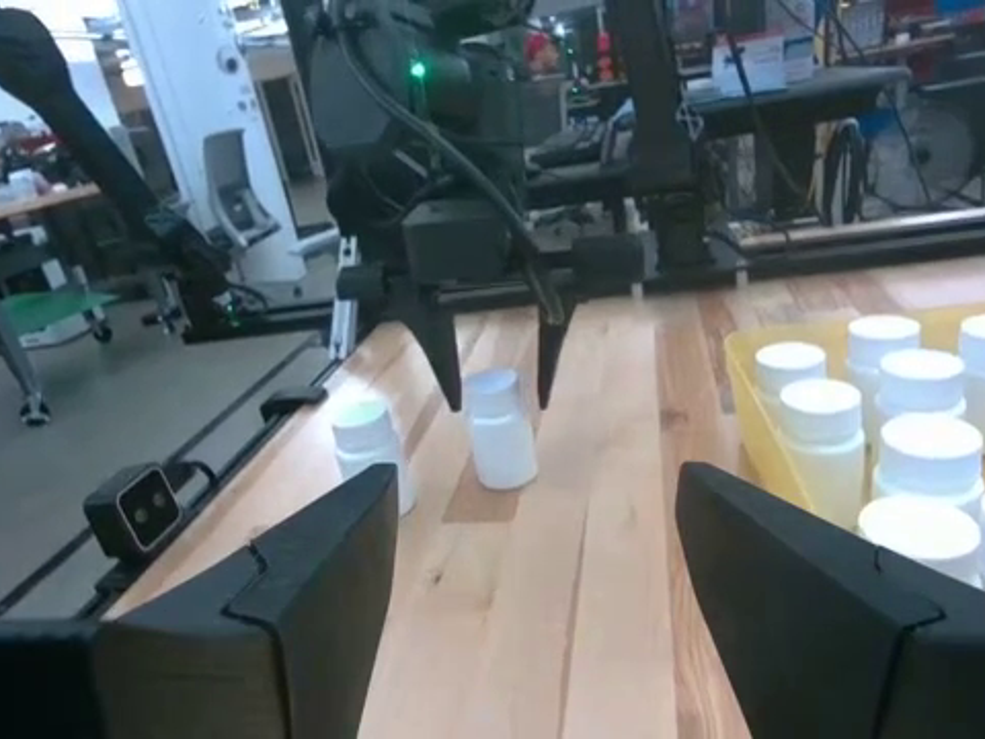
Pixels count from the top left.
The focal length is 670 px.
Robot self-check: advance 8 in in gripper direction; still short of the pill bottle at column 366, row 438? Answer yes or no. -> yes
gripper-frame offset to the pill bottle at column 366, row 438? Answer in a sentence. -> It's 3.0 in to the left, 4.7 in down and 10.2 in forward.
